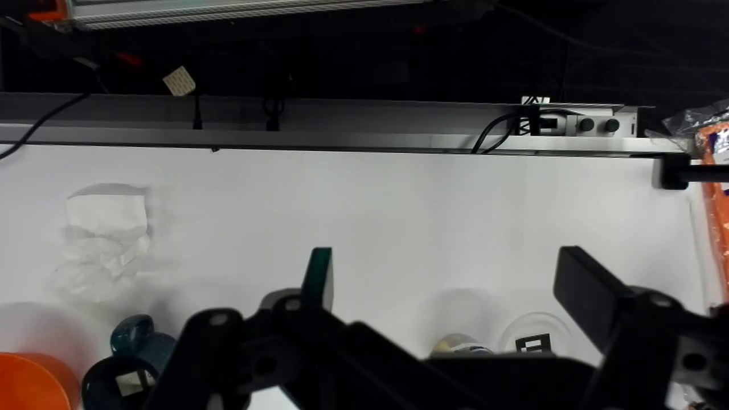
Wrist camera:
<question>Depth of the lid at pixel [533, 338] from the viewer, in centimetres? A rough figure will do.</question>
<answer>About 64 centimetres.</answer>
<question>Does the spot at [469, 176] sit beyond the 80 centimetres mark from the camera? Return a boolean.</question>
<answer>False</answer>
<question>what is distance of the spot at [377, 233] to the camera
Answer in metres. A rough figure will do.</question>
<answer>Estimated at 0.62 metres.</answer>
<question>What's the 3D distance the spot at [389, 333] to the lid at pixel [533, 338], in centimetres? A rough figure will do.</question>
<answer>Somewhere around 22 centimetres.</answer>
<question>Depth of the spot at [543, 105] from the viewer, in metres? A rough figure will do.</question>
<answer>The camera is 0.83 metres from the spot at [543, 105].</answer>
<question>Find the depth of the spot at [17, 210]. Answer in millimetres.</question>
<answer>Roughly 589 millimetres.</answer>
